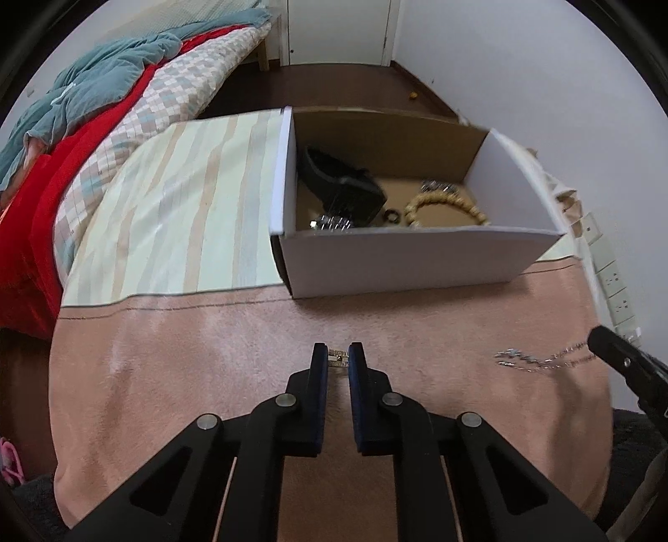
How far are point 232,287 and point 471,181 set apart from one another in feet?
0.769

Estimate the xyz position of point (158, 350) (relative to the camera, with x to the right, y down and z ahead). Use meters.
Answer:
(-0.122, 0.046, 0.141)

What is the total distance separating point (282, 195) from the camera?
0.111 meters

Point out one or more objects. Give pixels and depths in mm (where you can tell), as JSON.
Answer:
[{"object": "pink blanket", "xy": [209, 355], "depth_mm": 144}, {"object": "silver chain", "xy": [537, 363]}, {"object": "white box", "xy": [418, 259], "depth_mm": 130}]

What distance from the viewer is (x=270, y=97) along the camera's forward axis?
117.0cm

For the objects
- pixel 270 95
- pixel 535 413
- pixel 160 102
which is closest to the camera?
pixel 535 413

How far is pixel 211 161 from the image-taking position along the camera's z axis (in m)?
0.218

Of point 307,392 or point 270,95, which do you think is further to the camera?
point 270,95

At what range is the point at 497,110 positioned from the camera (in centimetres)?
76.1

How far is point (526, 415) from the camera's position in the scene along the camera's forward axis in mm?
131

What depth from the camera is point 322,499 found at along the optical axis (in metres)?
0.109

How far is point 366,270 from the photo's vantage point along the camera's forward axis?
0.137 meters

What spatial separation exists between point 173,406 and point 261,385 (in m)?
0.065

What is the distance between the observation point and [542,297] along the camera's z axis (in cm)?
17.6

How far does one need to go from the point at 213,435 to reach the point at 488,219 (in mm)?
248

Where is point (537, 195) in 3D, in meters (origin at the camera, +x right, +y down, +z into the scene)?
(0.146, -0.063, 0.135)

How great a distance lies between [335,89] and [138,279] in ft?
5.321

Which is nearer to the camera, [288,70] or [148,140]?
[148,140]
